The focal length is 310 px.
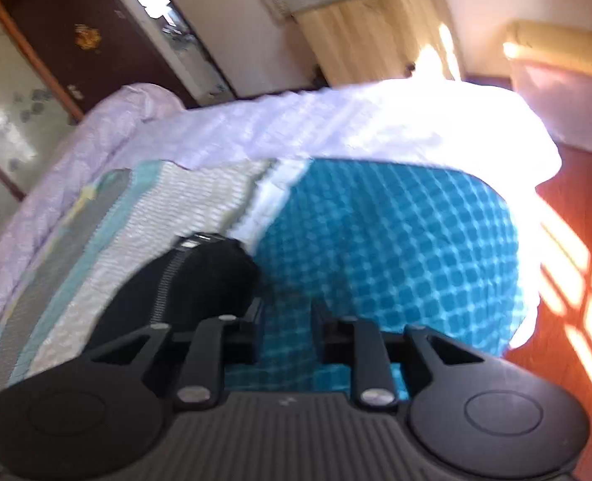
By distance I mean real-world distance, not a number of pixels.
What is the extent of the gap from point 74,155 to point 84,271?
68.2 cm

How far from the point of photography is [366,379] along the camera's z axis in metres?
0.063

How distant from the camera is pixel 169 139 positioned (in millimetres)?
619

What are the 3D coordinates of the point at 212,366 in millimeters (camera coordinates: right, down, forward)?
(-19, 30, 67)

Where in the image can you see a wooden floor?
(576, 222)

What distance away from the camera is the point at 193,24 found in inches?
63.58

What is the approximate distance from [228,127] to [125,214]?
0.802ft

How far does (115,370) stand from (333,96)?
16.68 inches

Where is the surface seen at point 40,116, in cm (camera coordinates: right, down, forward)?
(-179.8, -86.1, 150.0)

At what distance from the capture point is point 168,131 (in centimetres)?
67.5

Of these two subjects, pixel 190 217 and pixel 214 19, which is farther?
pixel 214 19

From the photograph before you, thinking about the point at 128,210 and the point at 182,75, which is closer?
the point at 128,210

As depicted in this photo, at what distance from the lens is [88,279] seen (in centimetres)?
45.0

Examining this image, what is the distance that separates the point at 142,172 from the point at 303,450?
0.644m

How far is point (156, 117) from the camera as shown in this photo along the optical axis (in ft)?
3.212

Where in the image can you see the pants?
(192,285)

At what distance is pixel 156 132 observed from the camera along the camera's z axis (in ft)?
2.436

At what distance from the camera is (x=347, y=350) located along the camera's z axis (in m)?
0.092

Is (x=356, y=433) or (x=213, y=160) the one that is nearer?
(x=356, y=433)
